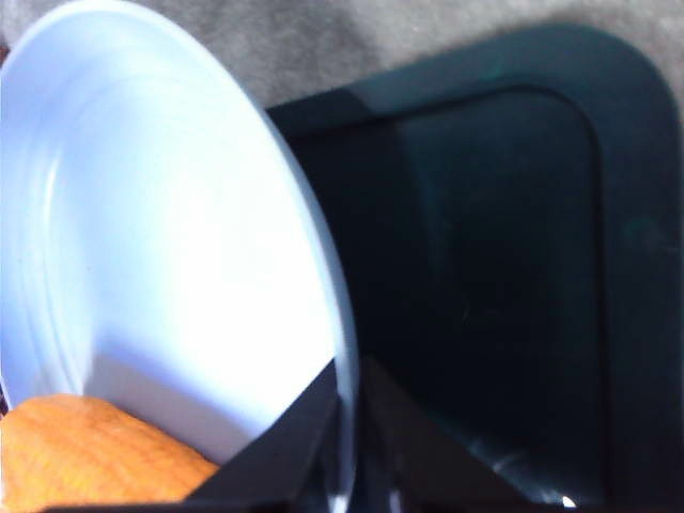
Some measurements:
(1) Please verify whether the lens is less than 63 millimetres from the spot at (145, 486). Return JSON.
Solution: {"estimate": false}
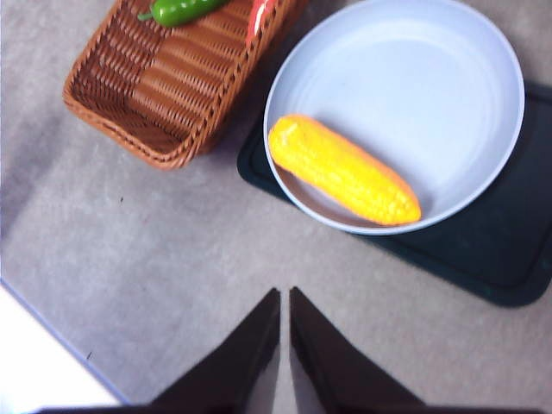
(2) Please verify whether the lens is less than 800 millimetres from the spot at (264, 72). Return JSON.
Solution: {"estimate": true}
